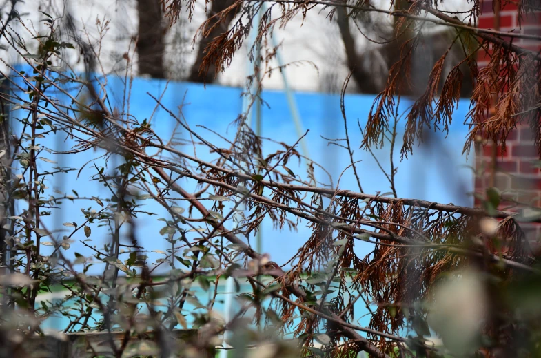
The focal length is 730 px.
Q: Where along the depth axis is the spot at pixel (x=503, y=61), counting from the camera?
[A] 2.79 m
[B] 5.67 m
A: A
Q: Please compute the straight-line distance between the spot at pixel (x=527, y=69) and the spot at pixel (x=426, y=208).
[A] 0.41 m
[B] 0.64 m
[C] 1.56 m
[D] 1.00 m
A: B
Q: Work out how far the metal pole at (x=245, y=109) is from the camera's viewpoint.
[A] 4.69 m
[B] 2.56 m
[C] 1.40 m
[D] 0.76 m
A: A
Q: Please report the distance between the lens and the brick at (x=502, y=21).
[A] 7.47 m
[B] 5.07 m
[C] 3.44 m
[D] 2.34 m
A: C
